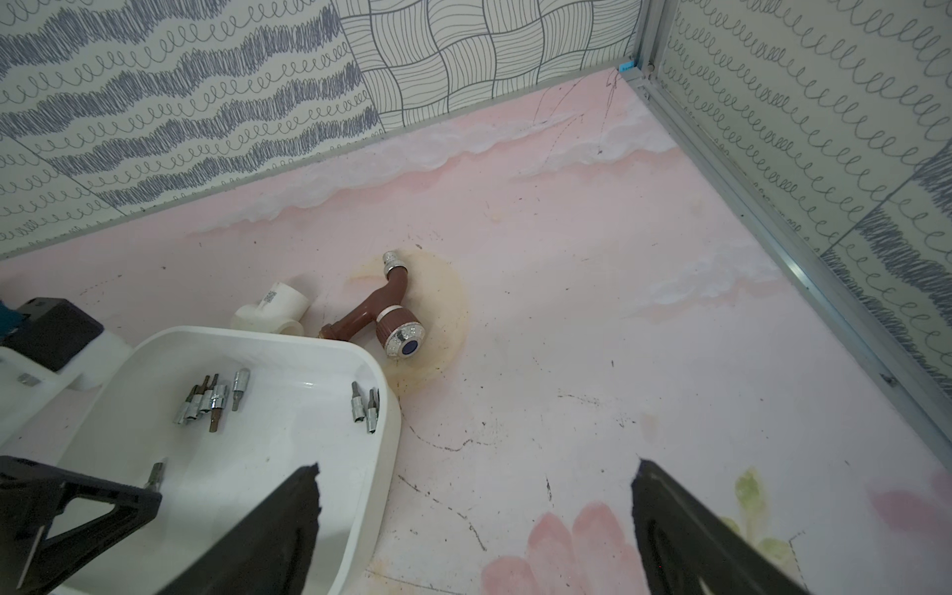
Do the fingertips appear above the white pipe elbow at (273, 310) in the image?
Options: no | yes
no
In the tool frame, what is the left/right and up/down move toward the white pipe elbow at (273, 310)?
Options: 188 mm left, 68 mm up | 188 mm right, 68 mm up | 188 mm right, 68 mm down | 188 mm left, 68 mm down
188 mm left, 68 mm down
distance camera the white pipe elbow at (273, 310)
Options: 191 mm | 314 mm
314 mm
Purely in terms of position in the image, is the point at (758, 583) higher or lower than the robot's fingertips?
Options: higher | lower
lower
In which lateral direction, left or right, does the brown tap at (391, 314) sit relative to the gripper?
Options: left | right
left
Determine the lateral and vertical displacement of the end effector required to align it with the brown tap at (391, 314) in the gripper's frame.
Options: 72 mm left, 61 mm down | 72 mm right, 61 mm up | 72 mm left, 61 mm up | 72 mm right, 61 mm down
72 mm left, 61 mm down
